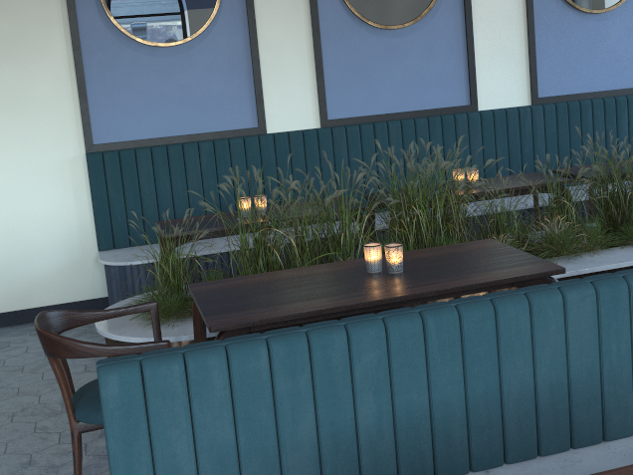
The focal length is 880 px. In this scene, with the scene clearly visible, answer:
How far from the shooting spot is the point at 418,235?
4.85 m

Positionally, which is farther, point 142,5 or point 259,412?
point 142,5

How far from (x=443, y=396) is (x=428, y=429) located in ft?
0.34

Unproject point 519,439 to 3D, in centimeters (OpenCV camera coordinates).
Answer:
(59, 59, 260)

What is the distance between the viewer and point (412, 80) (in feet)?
22.3

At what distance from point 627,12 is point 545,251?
3.16m

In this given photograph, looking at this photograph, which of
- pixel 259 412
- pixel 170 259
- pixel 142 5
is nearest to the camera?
pixel 259 412

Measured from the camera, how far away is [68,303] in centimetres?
642

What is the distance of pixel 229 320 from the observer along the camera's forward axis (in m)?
3.28

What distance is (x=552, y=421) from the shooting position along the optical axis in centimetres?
262

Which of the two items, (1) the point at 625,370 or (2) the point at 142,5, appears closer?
(1) the point at 625,370

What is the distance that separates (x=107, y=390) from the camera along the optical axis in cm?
227

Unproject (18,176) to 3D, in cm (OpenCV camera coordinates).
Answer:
(-206, -42, 620)

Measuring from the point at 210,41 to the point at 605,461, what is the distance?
4602 millimetres

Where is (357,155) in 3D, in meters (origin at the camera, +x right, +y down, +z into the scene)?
(0.32, -0.62, 6.70)

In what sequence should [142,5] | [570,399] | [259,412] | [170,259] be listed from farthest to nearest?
[142,5] > [170,259] > [570,399] > [259,412]

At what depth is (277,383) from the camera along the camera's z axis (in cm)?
238

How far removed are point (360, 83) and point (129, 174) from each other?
185cm

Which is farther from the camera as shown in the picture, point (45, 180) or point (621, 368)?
point (45, 180)

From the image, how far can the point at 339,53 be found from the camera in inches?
260

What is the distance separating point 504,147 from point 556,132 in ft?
1.62

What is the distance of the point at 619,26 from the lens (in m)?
7.15

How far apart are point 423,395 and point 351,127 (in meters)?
4.35
